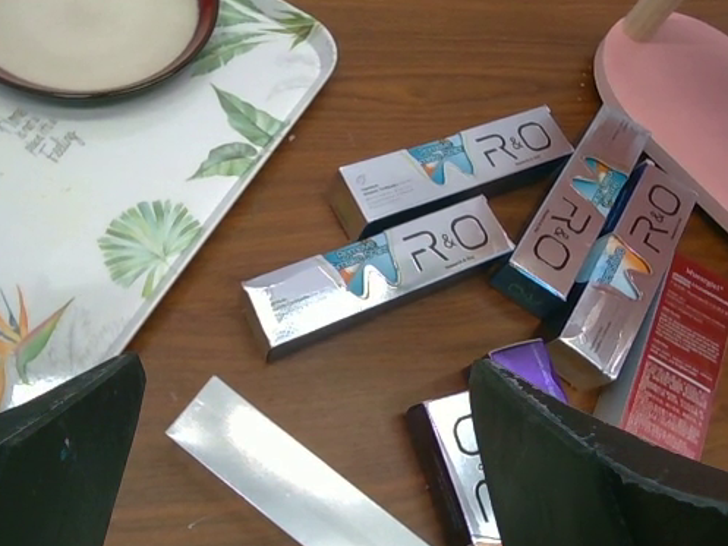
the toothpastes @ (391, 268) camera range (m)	0.377
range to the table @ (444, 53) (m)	0.522
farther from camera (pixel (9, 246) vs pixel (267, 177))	pixel (267, 177)
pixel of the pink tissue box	not found
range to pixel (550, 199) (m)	0.429
